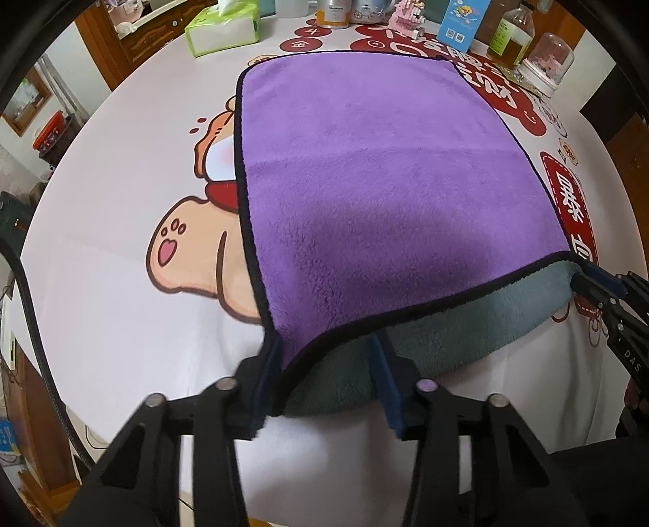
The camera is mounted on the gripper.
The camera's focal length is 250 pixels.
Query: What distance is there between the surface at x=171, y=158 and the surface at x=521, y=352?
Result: ~31.4cm
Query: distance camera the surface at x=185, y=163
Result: ~16.2cm
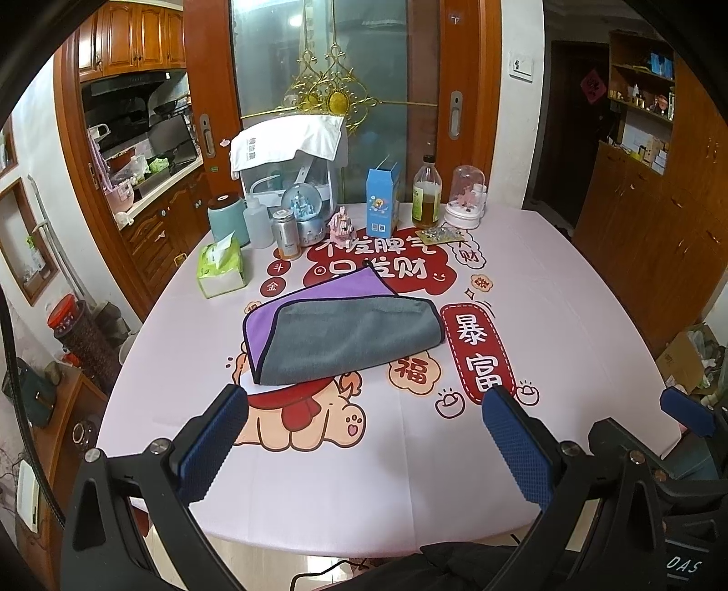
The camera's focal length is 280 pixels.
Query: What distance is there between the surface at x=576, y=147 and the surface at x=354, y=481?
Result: ~333.2cm
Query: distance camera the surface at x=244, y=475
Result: ~29.8cm
